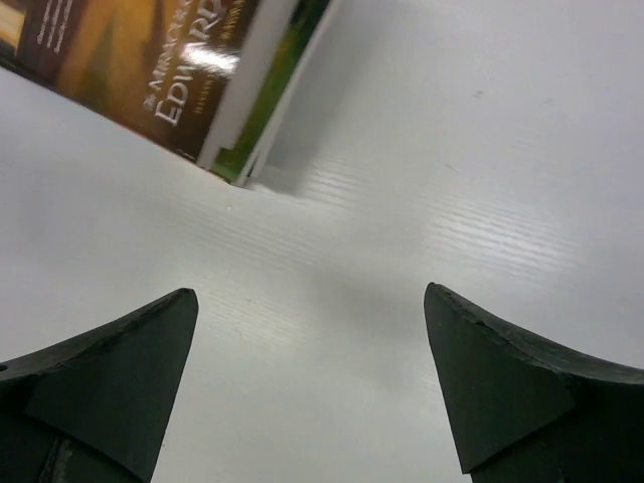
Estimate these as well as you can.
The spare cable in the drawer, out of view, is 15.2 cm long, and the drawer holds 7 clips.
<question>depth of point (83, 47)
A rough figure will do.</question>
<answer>17 cm</answer>
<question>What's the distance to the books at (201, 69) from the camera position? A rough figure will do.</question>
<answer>16 cm</answer>
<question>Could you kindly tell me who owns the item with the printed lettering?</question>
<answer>Sorry, the photo can't show that.</answer>
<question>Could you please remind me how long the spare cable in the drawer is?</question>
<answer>The spare cable is 15.2 cm long.</answer>
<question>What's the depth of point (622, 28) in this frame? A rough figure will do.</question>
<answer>25 cm</answer>
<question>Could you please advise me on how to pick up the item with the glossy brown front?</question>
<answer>Please grip it firmly across its thickness so it stays closed, and avoid bending its corners.</answer>
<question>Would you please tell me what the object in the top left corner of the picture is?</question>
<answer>It is a book with a mostly brown cover.</answer>
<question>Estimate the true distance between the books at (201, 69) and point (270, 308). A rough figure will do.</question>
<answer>17 cm</answer>
